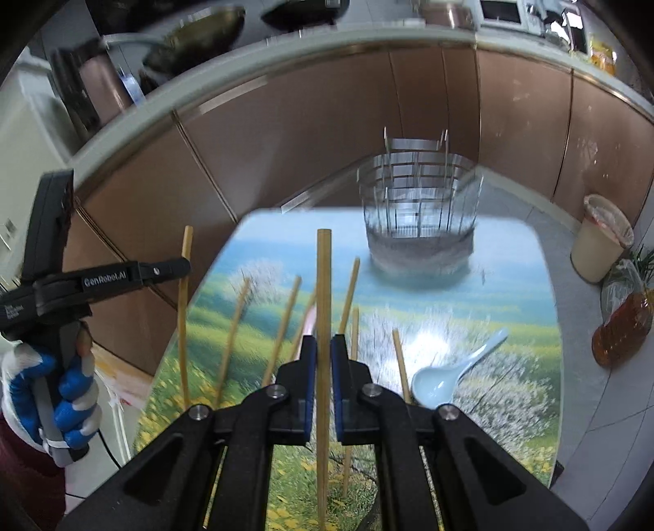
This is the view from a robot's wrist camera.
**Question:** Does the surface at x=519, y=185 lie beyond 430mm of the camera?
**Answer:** yes

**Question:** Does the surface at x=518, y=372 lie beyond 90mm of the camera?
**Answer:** yes

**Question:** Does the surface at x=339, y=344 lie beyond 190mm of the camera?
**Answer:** no

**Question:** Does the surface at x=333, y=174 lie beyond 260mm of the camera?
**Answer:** yes

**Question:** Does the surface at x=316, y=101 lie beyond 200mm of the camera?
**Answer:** yes

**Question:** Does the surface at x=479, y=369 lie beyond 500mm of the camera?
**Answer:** no

